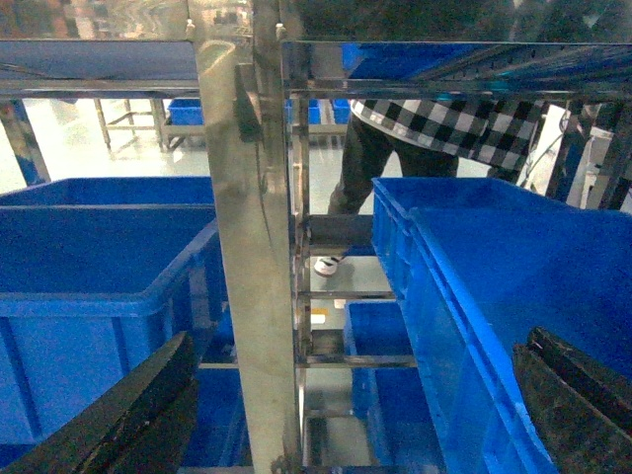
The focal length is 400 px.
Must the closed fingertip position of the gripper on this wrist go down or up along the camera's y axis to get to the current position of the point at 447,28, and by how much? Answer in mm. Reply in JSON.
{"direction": "up", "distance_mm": 113}

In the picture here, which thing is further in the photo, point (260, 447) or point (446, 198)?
point (446, 198)

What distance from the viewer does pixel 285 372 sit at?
263 mm

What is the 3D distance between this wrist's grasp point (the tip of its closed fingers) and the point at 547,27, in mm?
157

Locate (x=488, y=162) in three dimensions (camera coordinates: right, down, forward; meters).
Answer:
(0.437, -0.228, 1.074)

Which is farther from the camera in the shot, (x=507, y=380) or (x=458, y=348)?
(x=458, y=348)

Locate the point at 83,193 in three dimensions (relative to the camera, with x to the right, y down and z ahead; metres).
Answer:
(-0.607, -0.136, 0.999)

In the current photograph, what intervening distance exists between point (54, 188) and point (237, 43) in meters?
0.99

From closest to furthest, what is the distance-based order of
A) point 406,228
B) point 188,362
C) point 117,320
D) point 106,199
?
point 188,362 < point 117,320 < point 406,228 < point 106,199

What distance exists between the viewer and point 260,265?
0.724 ft

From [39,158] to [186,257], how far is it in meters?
0.76

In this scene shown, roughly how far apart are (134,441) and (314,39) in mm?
158

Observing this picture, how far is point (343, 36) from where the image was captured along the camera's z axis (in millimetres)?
166

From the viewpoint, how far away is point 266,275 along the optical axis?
22.4 cm

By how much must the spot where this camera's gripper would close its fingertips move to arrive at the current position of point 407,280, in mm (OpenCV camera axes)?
(120, 31, 533)

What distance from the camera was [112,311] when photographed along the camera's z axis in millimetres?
342

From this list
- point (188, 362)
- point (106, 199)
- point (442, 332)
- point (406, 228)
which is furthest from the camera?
point (106, 199)

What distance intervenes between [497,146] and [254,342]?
0.99 m

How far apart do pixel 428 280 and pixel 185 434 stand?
0.43 metres

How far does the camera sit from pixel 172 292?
383mm

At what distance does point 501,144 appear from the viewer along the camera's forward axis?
1.04 m

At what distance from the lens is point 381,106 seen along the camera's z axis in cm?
107.8

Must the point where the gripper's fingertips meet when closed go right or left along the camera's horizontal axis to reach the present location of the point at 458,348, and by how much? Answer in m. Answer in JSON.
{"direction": "right", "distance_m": 0.115}

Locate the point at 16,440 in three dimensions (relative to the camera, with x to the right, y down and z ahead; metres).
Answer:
(-0.309, 0.194, 0.400)

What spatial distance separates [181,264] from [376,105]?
2.706 feet

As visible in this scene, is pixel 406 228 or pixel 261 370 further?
pixel 406 228

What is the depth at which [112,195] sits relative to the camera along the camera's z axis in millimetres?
997
